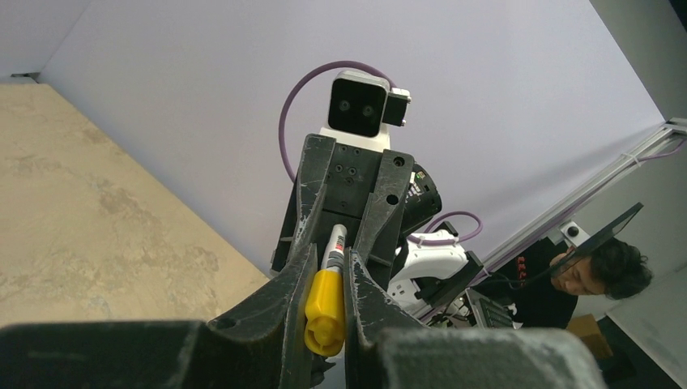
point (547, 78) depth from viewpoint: 28.3 inches
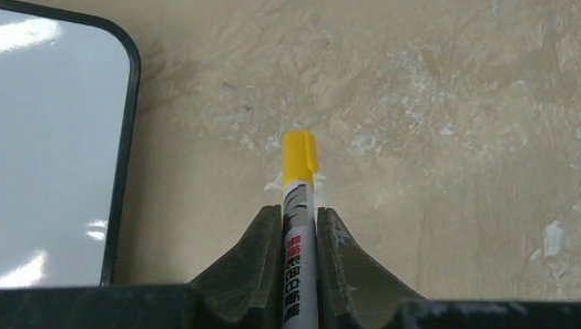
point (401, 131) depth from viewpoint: 9.5 inches
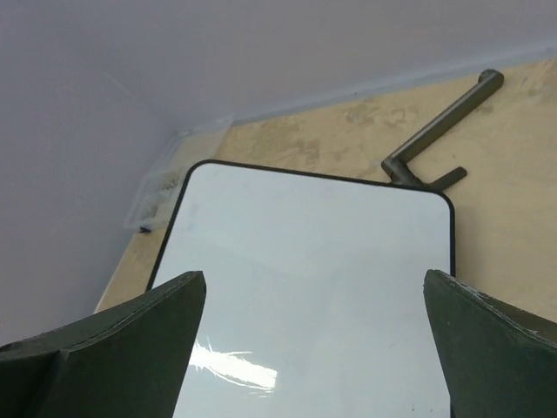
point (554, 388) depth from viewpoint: 2.4 inches
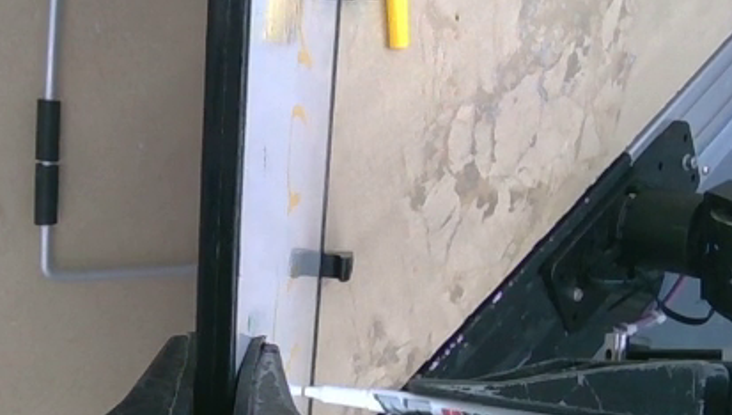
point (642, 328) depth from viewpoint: 27.1 inches
